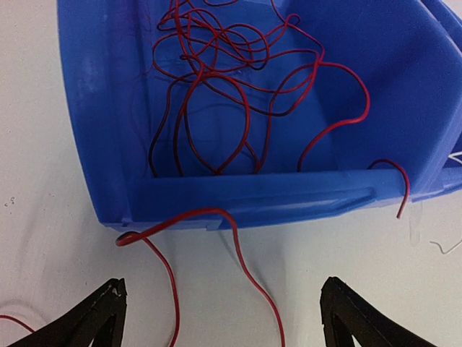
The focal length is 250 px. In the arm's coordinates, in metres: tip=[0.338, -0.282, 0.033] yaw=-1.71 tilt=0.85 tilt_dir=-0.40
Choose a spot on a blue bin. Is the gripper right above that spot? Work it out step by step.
Blue bin: at (401, 45)
Spot straight below the gripper: (207, 288)
Error right in the image ~ 0.081 m
Error up in the image ~ 0.113 m
Image right, in the arm's axes = (cos(yaw), sin(yaw)) = (cos(-1.71), sin(-1.71)) = (-0.139, -0.990)
Image up, in the arm's axes = (-sin(yaw), cos(yaw)) = (0.990, -0.139)
Move = error right * image right + error up * image up = 0.081 * (-0.139, -0.990) + 0.113 * (0.990, -0.139) = (0.101, -0.096) m
Target = tip + move = (0.338, -0.282) + (0.101, -0.096) = (0.439, -0.378) m
Length of the move = sqrt(0.101**2 + (-0.096)**2) = 0.139 m
Lined up (within 0.02 m)? 0.139 >= 0.02, so no
